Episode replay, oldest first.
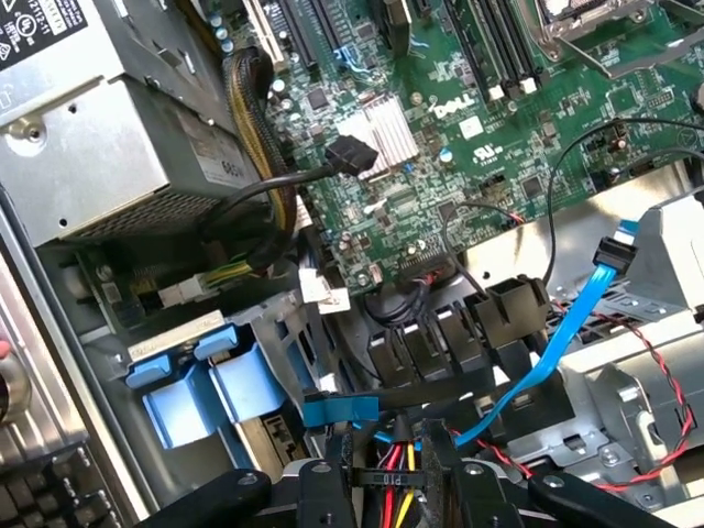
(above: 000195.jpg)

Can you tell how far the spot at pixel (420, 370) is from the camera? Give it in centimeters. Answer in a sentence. Looking through the camera, the spot at pixel (420, 370) is about 23.5 centimetres away.
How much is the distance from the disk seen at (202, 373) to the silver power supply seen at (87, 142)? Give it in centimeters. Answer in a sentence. The silver power supply seen at (87, 142) lies at a distance from the disk seen at (202, 373) of about 10.4 centimetres.
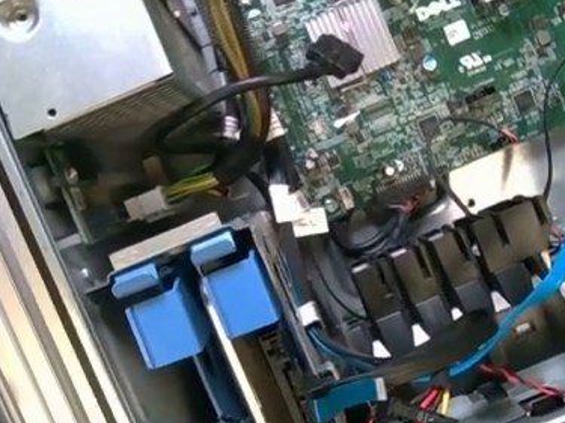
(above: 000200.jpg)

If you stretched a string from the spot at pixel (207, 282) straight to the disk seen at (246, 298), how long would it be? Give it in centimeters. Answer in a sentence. Taking depth into account, the spot at pixel (207, 282) and the disk seen at (246, 298) are 1.6 centimetres apart.
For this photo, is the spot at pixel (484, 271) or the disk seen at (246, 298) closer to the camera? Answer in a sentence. Between the spot at pixel (484, 271) and the disk seen at (246, 298), the lens is nearest to the disk seen at (246, 298).
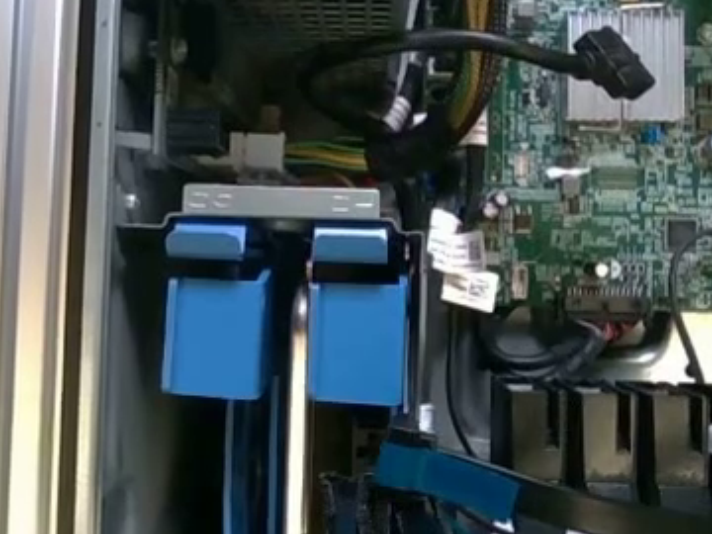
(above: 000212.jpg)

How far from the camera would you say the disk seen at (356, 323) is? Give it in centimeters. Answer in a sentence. From where the picture was taken, the disk seen at (356, 323) is about 17.4 centimetres away.
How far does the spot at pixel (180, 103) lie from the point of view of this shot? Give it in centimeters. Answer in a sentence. The estimated depth of the spot at pixel (180, 103) from the camera is 19.5 centimetres.
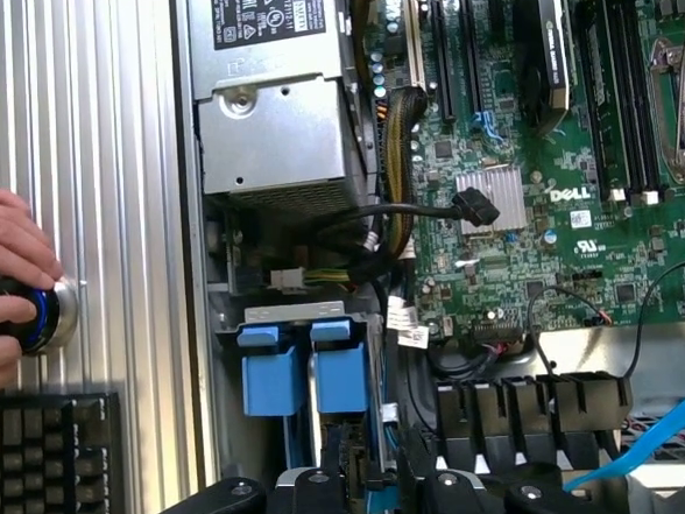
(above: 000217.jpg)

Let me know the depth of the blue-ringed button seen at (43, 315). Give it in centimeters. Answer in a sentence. The estimated depth of the blue-ringed button seen at (43, 315) from the camera is 35.8 centimetres.
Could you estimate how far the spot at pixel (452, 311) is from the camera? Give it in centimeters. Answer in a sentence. From where the picture was taken, the spot at pixel (452, 311) is about 32.7 centimetres away.
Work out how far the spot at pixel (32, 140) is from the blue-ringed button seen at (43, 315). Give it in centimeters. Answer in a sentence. The distance separating the spot at pixel (32, 140) and the blue-ringed button seen at (43, 315) is roughly 16.5 centimetres.
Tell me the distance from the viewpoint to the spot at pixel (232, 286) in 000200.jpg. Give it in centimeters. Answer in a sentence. Measured from the camera, the spot at pixel (232, 286) in 000200.jpg is 22.6 centimetres away.
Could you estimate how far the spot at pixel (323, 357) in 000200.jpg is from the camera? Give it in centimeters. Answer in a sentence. The distance from the camera to the spot at pixel (323, 357) in 000200.jpg is 26.7 centimetres.
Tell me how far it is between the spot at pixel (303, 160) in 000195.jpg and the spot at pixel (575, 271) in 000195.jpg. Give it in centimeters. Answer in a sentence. The distance of the spot at pixel (303, 160) in 000195.jpg from the spot at pixel (575, 271) in 000195.jpg is about 21.1 centimetres.
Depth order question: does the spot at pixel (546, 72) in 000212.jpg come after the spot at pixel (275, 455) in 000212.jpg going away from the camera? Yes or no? yes
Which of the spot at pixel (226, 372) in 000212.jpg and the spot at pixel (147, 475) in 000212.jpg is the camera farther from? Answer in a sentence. Between the spot at pixel (147, 475) in 000212.jpg and the spot at pixel (226, 372) in 000212.jpg, the one that lies farther from the camera is the spot at pixel (147, 475) in 000212.jpg.
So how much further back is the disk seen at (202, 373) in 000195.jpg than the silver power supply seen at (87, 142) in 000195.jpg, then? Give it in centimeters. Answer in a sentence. Behind the silver power supply seen at (87, 142) in 000195.jpg, at a greater camera distance, sits the disk seen at (202, 373) in 000195.jpg, by 2.6 centimetres.
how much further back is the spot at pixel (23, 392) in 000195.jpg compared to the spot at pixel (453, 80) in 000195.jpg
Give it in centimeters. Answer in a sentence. Taking the spot at pixel (453, 80) in 000195.jpg as the reference, the spot at pixel (23, 392) in 000195.jpg is farther away by 6.3 centimetres.
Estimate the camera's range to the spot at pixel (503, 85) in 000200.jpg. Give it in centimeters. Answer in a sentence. The spot at pixel (503, 85) in 000200.jpg is at a depth of 35.5 centimetres.
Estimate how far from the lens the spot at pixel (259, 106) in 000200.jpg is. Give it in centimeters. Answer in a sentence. The distance between the lens and the spot at pixel (259, 106) in 000200.jpg is 28.3 centimetres.
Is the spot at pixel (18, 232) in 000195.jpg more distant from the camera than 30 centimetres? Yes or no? no
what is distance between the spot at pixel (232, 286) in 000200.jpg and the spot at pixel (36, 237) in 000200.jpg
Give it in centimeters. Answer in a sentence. The spot at pixel (232, 286) in 000200.jpg and the spot at pixel (36, 237) in 000200.jpg sit about 7.3 centimetres from each other.
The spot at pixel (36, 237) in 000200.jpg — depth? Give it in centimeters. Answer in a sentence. The depth at the spot at pixel (36, 237) in 000200.jpg is 21.1 centimetres.
